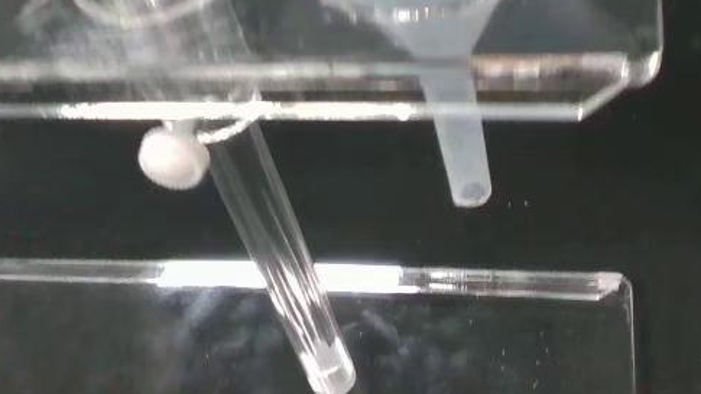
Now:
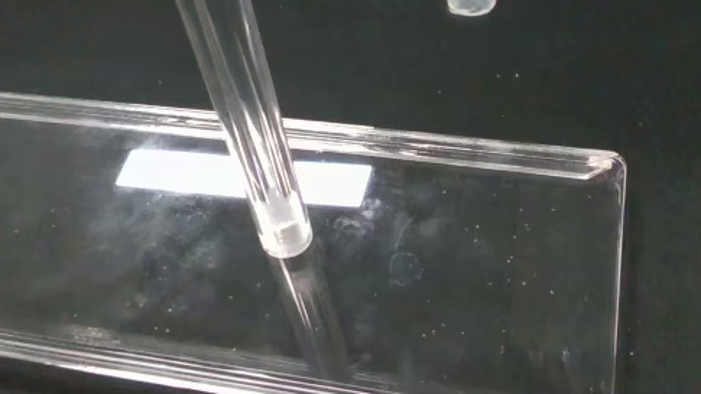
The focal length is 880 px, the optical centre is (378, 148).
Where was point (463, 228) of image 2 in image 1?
[490, 356]
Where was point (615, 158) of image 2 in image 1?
[621, 279]
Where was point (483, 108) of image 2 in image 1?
[498, 238]
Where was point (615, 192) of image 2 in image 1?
[623, 312]
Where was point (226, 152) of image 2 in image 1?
[271, 303]
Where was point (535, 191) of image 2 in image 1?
[552, 314]
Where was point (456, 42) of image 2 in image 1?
hidden
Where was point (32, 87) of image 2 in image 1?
[95, 251]
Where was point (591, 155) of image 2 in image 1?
[600, 277]
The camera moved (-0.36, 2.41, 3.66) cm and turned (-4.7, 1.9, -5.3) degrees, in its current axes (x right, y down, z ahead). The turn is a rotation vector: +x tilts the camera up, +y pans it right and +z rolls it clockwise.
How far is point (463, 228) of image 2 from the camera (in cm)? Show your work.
In image 1: (490, 356)
Lens distortion: small
Corrected for the turn = (490, 356) rotated by (4.7, -1.9, 5.3) degrees = (443, 288)
Shift in y = 288 - 228 = 60 px
Pixels from centre = 288 - 148 = 140 px
Depth = (focal length * move down - pixels from centre * move ahead) / shift = (880 * 2.41 - 140 * 3.66) / 60 = (2120.8 - 512.4) / 60 = 1608.4 / 60 = 26.8 cm
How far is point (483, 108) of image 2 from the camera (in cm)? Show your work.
In image 1: (498, 238)
Lens distortion: small
Corrected for the turn = (498, 238) rotated by (4.7, -1.9, 5.3) degrees = (462, 175)
Shift in y = 175 - 108 = 67 px
Pixels from centre = 175 - 148 = 27 px
Depth = (focal length * move down - pixels from centre * move ahead) / shift = (880 * 2.41 - 27 * 3.66) / 67 = (2120.8 - 98.82) / 67 = 2021.98 / 67 = 30.2 cm
